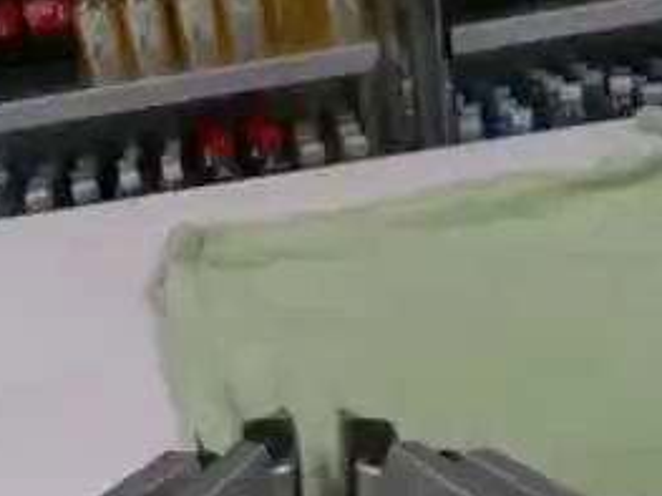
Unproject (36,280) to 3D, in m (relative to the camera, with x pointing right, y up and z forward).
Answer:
(-0.166, -0.018, 0.457)

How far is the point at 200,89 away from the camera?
1.22 metres

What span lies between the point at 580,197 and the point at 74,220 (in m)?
0.31

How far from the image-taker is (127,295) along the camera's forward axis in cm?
42.9

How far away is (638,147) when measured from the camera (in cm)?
53.8

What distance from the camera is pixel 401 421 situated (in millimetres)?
313

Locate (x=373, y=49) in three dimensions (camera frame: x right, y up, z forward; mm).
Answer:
(61, 295, 1234)

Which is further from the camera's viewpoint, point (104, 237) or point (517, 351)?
point (104, 237)

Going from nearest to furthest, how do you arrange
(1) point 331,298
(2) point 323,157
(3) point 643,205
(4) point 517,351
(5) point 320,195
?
(4) point 517,351
(1) point 331,298
(3) point 643,205
(5) point 320,195
(2) point 323,157

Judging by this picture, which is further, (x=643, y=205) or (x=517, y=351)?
(x=643, y=205)

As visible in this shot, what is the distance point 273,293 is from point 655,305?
174 mm

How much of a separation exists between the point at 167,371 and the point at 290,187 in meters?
0.21

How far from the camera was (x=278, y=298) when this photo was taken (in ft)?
1.34

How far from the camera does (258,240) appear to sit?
462 mm

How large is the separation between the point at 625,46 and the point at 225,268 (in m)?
1.31

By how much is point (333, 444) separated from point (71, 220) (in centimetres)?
30.3

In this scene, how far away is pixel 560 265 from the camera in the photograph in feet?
1.33

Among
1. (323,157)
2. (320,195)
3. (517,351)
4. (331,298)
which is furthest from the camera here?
(323,157)

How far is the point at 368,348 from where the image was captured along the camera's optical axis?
361 millimetres

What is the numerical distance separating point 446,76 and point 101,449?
987 millimetres

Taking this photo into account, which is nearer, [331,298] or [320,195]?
[331,298]

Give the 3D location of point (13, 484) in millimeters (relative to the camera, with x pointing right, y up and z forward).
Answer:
(-117, -87, 299)

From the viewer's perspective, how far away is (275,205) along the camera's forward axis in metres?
0.52
